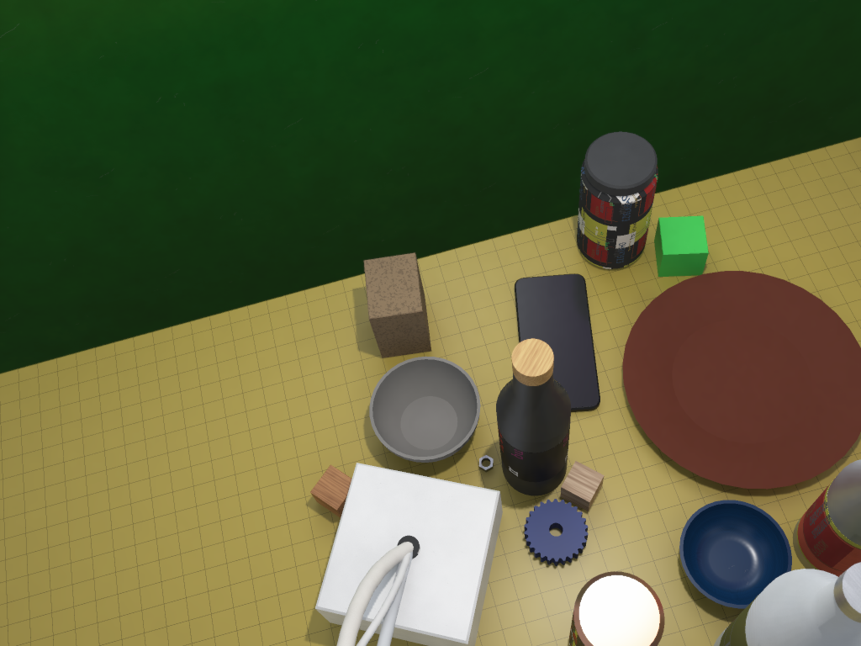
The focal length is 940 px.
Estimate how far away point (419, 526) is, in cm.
79.2
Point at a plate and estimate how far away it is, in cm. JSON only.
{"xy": [745, 379], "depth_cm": 88.9}
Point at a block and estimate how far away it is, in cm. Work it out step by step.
Location: (332, 490)
Edge pixels: (324, 506), (345, 474)
Span in the image = √((345 - 324)² + (506 - 474)²) = 38 px
Actual span ≈ 3.4 cm
Distance from the camera = focal length × actual span / span in the image = 940 × 3.4 / 38 = 84.1 cm
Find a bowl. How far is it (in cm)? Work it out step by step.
Location: (425, 409)
Edge pixels: (369, 409), (479, 409)
Span in the image = 479 - 369 = 110 px
Actual span ≈ 10.3 cm
Distance from the camera = focal length × actual span / span in the image = 940 × 10.3 / 110 = 88.0 cm
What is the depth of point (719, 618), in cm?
79.6
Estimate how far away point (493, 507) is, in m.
0.793
